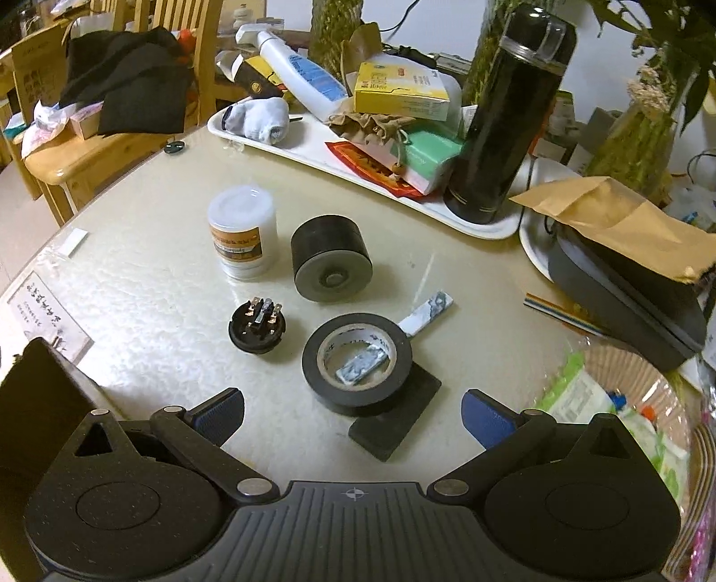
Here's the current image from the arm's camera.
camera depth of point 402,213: 13.1 in
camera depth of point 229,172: 13.5 in
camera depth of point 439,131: 12.4 in
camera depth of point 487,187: 11.8 in
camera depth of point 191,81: 20.3 in
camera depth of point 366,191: 13.6 in
